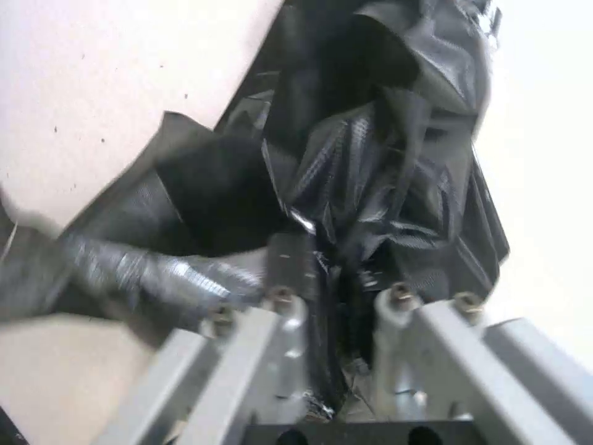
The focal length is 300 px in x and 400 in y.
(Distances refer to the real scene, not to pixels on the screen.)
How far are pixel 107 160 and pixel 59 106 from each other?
8.3cm

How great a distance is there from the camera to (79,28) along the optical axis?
35.5 cm

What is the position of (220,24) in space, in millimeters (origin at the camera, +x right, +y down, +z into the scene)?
(-80, -157, 313)

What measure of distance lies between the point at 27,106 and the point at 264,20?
1.107ft

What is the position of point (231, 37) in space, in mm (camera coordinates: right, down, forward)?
(-69, -147, 312)

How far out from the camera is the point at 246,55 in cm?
31.0

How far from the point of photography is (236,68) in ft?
1.035

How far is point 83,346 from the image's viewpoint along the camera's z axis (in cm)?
44.2

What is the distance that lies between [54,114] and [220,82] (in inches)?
9.41

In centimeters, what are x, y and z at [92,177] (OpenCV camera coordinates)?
(-26.6, -4.5, 38.6)

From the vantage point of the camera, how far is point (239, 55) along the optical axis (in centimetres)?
31.3

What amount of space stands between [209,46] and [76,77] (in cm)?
18.5

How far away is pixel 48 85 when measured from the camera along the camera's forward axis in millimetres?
378

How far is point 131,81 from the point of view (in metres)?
0.350

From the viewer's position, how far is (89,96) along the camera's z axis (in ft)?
1.204

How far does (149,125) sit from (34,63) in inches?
6.83

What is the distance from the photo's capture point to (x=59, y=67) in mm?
370

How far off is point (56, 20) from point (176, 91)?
0.173 meters
